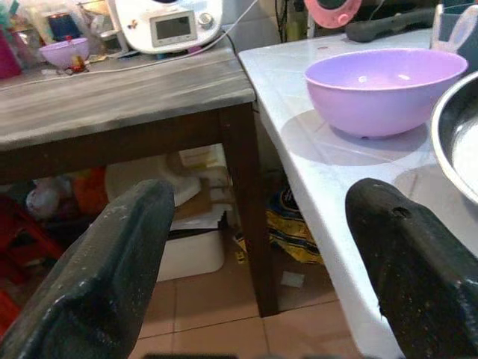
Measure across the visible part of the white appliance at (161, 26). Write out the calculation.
Physical span ≈ 25.9 cm
Endpoints: (121, 26), (220, 26)
Span in the image = 220 - 121 = 99 px
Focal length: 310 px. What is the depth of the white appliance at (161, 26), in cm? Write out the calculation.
Depth = focal length × physical span / span in the image = 310 × 25.9 / 99 = 81.1 cm
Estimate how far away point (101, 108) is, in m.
0.53
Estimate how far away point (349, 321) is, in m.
0.18
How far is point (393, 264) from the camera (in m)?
0.07
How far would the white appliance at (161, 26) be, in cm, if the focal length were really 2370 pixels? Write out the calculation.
Depth = focal length × physical span / span in the image = 2370 × 25.9 / 99 = 620.0 cm
